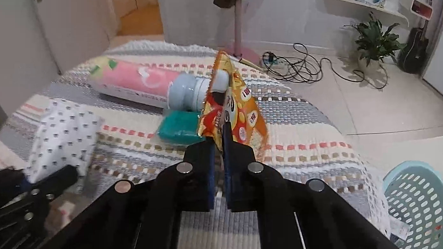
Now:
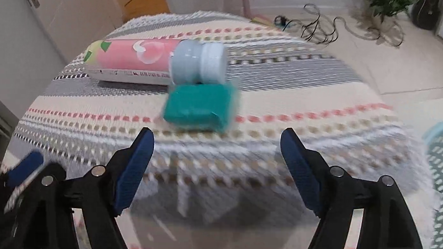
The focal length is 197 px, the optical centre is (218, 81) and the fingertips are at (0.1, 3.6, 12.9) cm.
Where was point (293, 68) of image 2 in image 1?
[268, 107]
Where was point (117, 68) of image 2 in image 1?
[121, 86]
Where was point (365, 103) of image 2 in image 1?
[328, 141]
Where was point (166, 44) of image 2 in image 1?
[168, 74]
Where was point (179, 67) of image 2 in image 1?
[175, 95]
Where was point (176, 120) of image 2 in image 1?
[168, 138]
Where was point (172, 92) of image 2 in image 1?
[167, 115]
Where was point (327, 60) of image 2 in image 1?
[299, 103]
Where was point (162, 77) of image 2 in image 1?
[160, 100]
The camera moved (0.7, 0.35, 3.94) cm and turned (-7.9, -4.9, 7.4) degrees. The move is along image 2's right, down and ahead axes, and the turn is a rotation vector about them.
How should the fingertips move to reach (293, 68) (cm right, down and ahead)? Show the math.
Same point in image 1: (268, 107)
Lens distortion: small
Corrected for the turn = (268, 107) rotated by (7.9, 4.9, -7.4) degrees = (287, 72)
Parallax in x = 287 - 293 = -6 px, too small to triangulate
Depth: about 19.0 cm
Right of the camera: about 7.5 cm
Down from the camera: about -1.4 cm
Offset = (right, down, depth) - fingertips = (7.5, -1.4, 19.0) - (0.1, 3.6, 12.9) = (7.4, -5.0, 6.1) cm
Between the fingers? no
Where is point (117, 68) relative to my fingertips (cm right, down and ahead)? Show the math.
Same point in image 1: (121, 86)
Lens distortion: large, but it mostly cancels out here
Corrected for the turn = (121, 86) rotated by (7.9, 4.9, -7.4) degrees = (141, 70)
Parallax in x = 141 - 117 = 24 px
Pixels from centre = 141 - 218 = -77 px
Depth = (focal length * move right - pixels from centre * move ahead) / parallax = (197 * 0.7 - (-77) * 3.94) / 24 = (137.9 - (-303.38)) / 24 = 441.28 / 24 = 18.4 cm
Right of the camera: about -10.4 cm
Down from the camera: about -1.3 cm
Offset = (right, down, depth) - fingertips = (-10.4, -1.3, 18.4) - (0.1, 3.6, 12.9) = (-10.5, -4.9, 5.5) cm
Between the fingers? no
